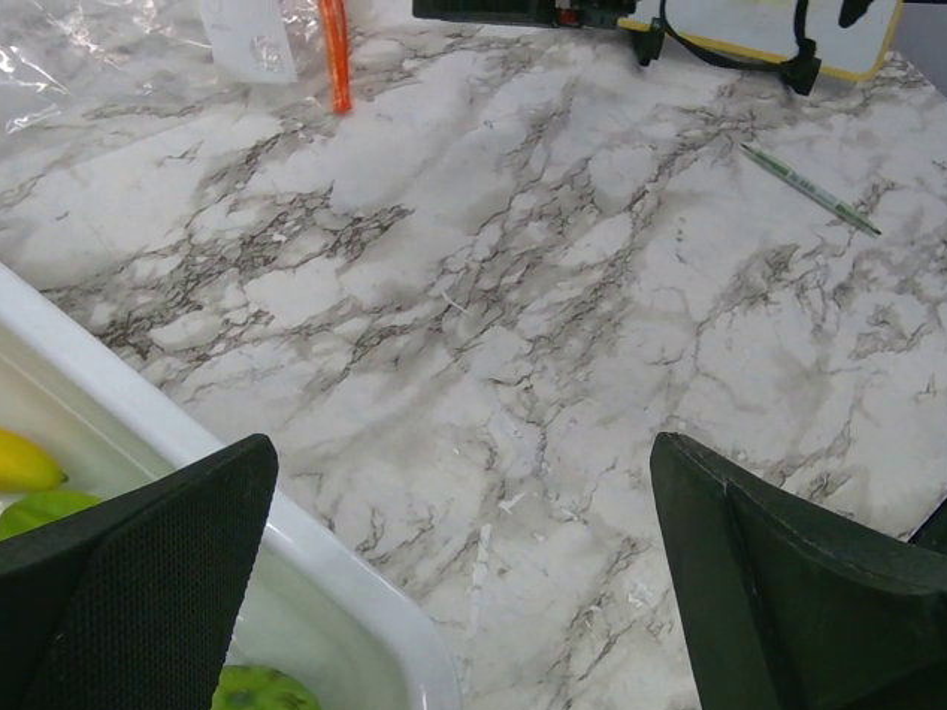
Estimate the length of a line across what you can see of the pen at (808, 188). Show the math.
Real size ≈ 13.8 cm
Endpoints: (741, 144), (878, 234)
Apparent size = √((878 − 741)² + (234 − 144)²) = 164 px
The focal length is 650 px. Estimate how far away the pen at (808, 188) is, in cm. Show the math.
Distance = focal length × real size / apparent size = 650 × 13.8 / 164 = 54.7 cm
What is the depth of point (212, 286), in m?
0.40
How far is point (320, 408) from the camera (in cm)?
38.0
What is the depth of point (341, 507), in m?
0.36
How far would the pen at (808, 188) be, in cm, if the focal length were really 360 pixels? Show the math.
Distance = focal length × real size / apparent size = 360 × 13.8 / 164 = 30.3 cm
